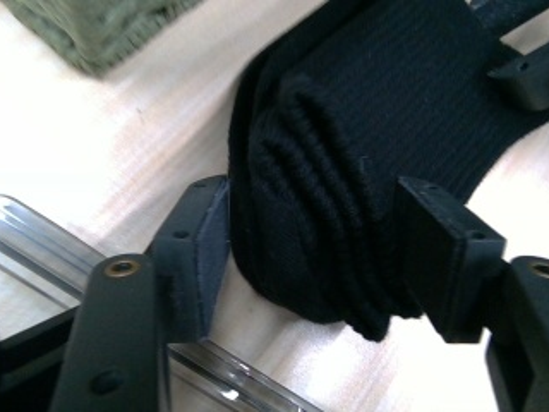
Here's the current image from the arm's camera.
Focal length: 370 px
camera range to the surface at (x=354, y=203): 95 millimetres
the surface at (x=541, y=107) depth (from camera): 131 millimetres
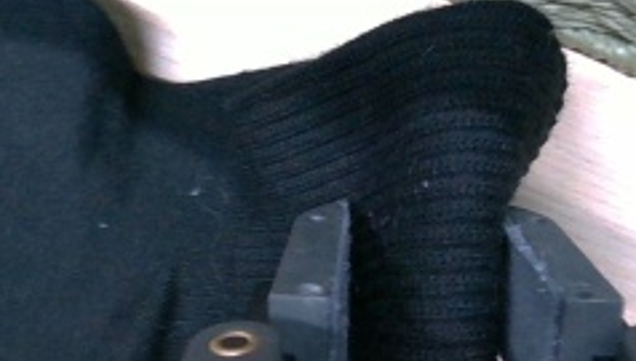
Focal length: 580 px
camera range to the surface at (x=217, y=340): 70 millimetres
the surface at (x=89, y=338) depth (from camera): 120 millimetres
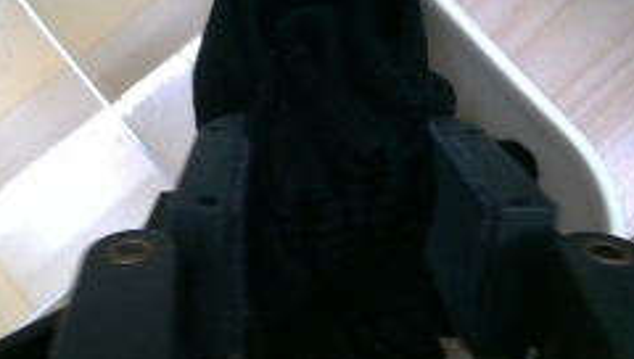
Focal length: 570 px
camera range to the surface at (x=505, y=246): 75 millimetres
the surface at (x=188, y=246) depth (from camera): 74 millimetres
